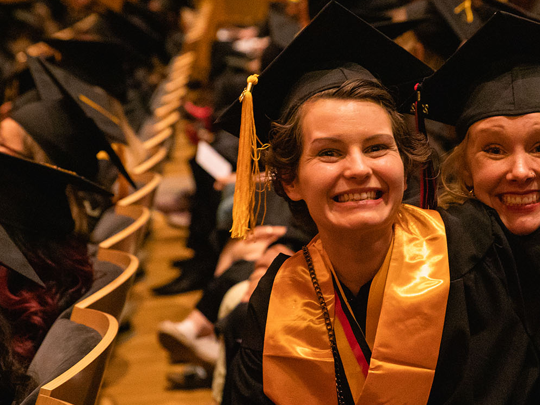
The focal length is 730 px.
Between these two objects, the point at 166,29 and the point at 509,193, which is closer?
the point at 509,193

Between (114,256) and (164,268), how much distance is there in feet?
8.44

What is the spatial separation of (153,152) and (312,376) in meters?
3.01

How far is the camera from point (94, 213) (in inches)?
134

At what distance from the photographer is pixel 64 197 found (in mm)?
2341

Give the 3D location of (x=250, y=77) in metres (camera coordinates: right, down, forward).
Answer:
(-0.04, -0.28, 1.64)

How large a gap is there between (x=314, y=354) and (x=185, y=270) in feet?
10.1

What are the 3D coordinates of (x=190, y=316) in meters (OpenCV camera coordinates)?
(-0.36, 0.52, 3.42)

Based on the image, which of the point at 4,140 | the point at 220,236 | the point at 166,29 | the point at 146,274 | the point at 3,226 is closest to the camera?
the point at 3,226

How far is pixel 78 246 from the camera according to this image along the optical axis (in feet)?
8.04

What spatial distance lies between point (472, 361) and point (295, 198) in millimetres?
541

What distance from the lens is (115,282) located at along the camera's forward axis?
212 centimetres

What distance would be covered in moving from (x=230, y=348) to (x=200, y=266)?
204cm

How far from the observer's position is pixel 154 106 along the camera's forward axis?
20.9 ft

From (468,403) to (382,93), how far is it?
692 mm

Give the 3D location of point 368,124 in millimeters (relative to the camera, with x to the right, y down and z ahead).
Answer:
(207, -164, 1531)

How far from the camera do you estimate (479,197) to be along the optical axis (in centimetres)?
171

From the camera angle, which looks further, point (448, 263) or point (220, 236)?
point (220, 236)

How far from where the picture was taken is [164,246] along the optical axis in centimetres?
546

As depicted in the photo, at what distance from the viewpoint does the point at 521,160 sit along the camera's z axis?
1579mm

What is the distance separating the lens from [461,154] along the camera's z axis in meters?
1.74

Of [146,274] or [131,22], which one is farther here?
[131,22]

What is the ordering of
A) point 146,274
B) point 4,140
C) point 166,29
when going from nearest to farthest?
point 4,140 → point 146,274 → point 166,29
